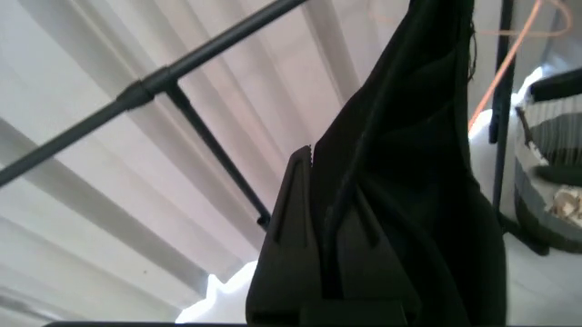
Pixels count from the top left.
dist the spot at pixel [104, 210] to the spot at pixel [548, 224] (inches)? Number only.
57.8
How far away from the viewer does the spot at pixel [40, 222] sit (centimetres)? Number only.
92.6
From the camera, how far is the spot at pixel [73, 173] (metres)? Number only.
0.887
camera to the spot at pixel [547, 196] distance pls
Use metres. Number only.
0.849
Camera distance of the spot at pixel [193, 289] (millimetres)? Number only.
1352
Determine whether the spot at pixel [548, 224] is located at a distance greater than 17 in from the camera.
Yep
